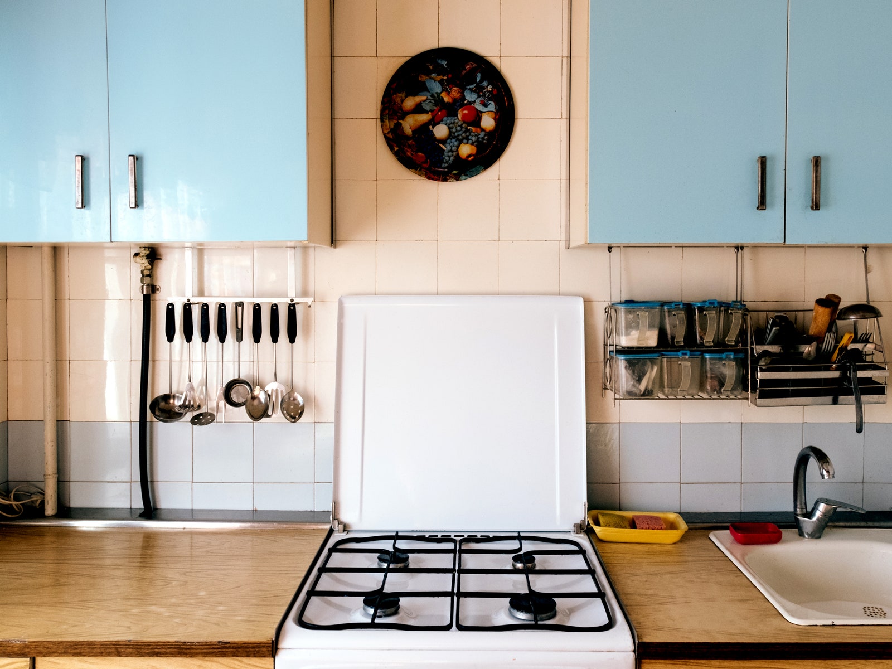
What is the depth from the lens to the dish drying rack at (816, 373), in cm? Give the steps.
Edges: (751, 365), (887, 365)
Real span across the line of sight ≈ 35.8 cm
Span in the image = 887 − 751 = 136 px
Focal length ≈ 620 px
Depth = focal length × real span ÷ span in the image = 620 × 35.8 ÷ 136 = 163.2 cm
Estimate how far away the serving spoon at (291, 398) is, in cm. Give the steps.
Edges: (292, 301), (292, 422)
Real span across the line of sight ≈ 35.3 cm
Span in the image = 422 − 301 = 121 px
Depth = focal length × real span ÷ span in the image = 620 × 35.3 ÷ 121 = 180.9 cm
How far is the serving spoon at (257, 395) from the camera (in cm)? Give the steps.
Edges: (260, 307), (251, 420)
Real span across the line of sight ≈ 33.0 cm
Span in the image = √((260 − 251)² + (420 − 307)²) = 113 px
Depth = focal length × real span ÷ span in the image = 620 × 33.0 ÷ 113 = 181.1 cm
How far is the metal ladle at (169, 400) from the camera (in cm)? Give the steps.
Edges: (168, 302), (179, 420)
Real span across the line of sight ≈ 34.6 cm
Span in the image = √((179 − 168)² + (420 − 302)²) = 119 px
Depth = focal length × real span ÷ span in the image = 620 × 34.6 ÷ 119 = 180.3 cm
